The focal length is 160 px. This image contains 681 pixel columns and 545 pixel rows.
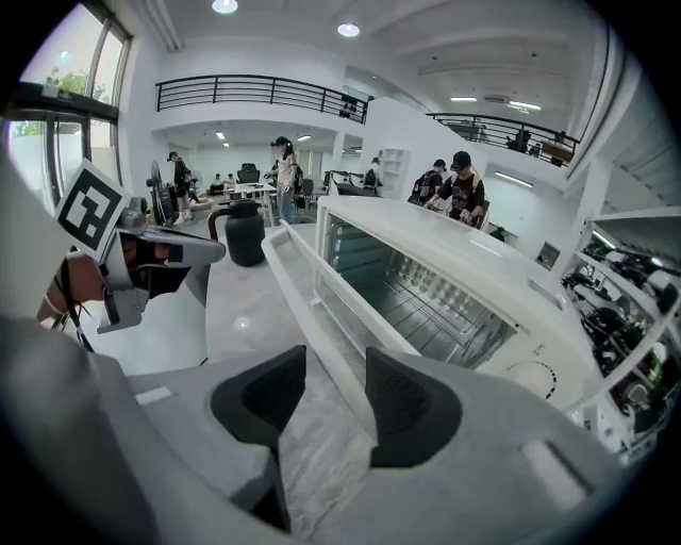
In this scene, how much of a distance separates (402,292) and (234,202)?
57.8 cm

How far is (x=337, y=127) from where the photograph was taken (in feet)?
13.06

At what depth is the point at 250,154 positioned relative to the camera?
429.4cm

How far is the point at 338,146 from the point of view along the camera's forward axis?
14.278ft

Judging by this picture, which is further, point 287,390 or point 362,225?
point 362,225

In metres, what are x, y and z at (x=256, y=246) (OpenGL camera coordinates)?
(-0.268, 0.075, -0.506)

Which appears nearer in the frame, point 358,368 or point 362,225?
point 362,225

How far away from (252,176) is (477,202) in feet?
12.59

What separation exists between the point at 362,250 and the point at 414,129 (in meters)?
4.49

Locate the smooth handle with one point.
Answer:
[303,309]

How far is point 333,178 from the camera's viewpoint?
4275 mm

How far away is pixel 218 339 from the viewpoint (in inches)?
11.47

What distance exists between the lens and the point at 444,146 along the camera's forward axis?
8.330 ft

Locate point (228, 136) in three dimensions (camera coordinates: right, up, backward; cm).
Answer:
(-339.6, 413.0, -359.0)

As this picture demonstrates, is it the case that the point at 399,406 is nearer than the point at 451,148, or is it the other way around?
the point at 399,406

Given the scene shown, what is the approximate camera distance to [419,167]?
3.11 meters

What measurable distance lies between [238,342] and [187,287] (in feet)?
0.88

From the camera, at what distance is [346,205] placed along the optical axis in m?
0.24
